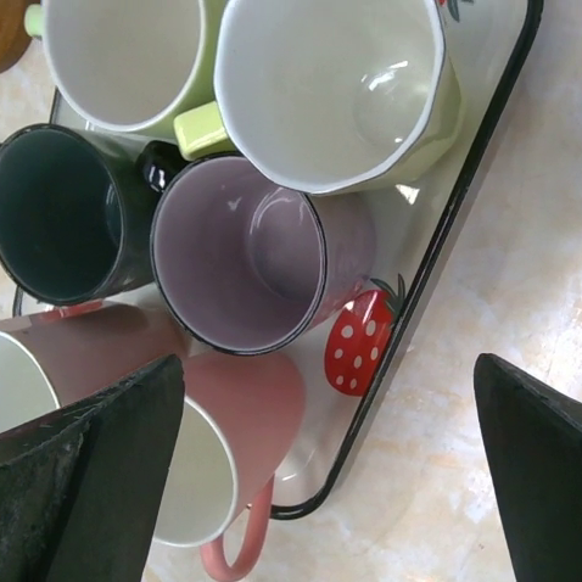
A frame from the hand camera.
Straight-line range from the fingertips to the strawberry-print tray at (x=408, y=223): 15 cm.
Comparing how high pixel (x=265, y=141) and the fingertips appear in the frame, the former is higher.
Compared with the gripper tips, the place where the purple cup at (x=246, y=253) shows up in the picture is higher.
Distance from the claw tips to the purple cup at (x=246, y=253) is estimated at 17 cm.
